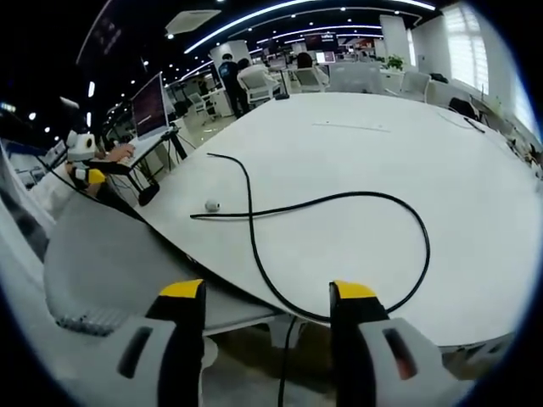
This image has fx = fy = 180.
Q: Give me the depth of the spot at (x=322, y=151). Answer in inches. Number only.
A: 18
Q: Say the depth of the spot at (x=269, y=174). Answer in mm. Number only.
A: 429
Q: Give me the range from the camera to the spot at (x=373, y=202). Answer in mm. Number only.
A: 288
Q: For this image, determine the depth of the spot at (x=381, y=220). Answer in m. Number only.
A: 0.26
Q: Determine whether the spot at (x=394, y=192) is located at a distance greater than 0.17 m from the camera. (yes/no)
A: yes
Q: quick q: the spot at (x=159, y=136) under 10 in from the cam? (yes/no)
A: no
